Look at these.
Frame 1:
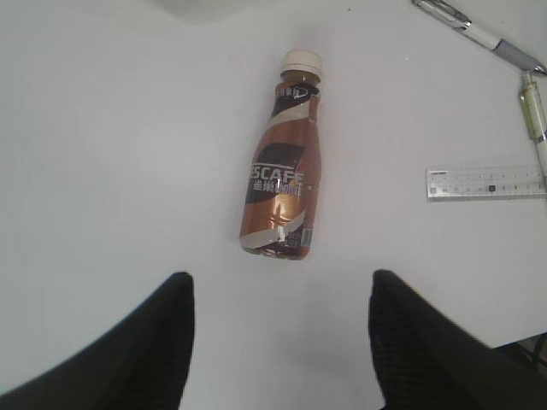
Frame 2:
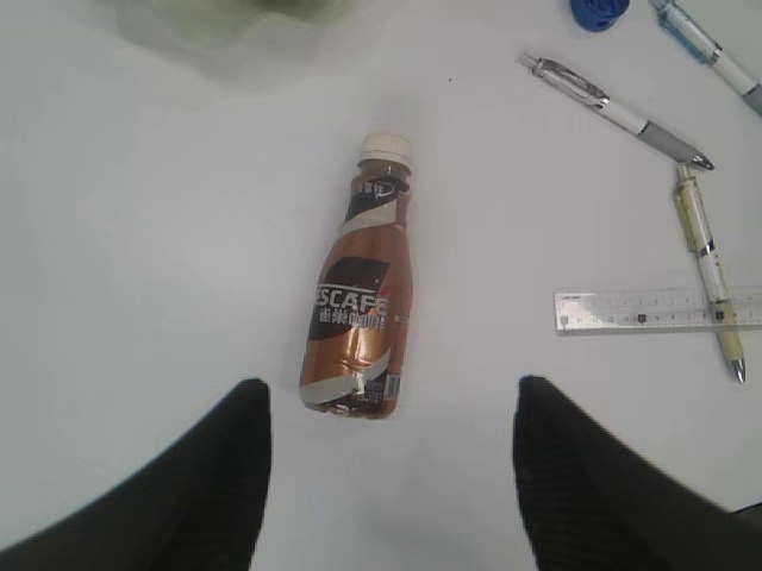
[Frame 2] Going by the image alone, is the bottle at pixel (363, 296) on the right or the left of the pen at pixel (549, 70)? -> Left.
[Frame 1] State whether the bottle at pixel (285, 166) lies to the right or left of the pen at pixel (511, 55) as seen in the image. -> Left.
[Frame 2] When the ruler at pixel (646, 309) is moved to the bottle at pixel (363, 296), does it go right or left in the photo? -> Left.
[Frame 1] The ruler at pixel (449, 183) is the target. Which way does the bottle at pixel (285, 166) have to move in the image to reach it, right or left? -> Right.
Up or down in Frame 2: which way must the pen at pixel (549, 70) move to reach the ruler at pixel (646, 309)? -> Down.
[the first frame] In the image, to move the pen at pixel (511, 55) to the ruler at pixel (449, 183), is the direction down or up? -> Down.
